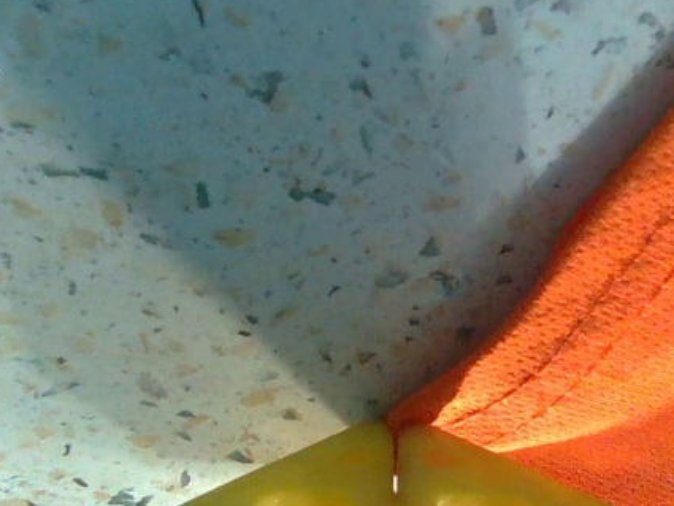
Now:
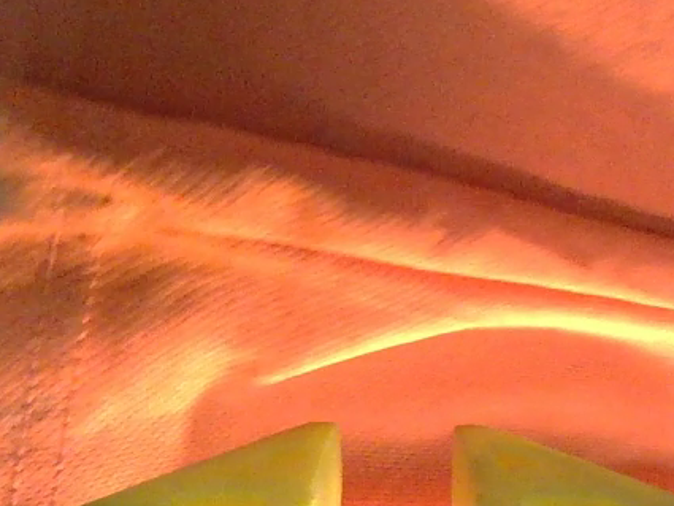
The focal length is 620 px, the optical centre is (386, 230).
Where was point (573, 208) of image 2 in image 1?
out of view
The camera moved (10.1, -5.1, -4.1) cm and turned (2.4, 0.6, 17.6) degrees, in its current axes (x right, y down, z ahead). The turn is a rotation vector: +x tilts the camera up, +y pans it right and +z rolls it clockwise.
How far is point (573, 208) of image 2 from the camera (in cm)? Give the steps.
Match in image 1: out of view, so can't triangulate
Estimated depth ≈ 13.8 cm
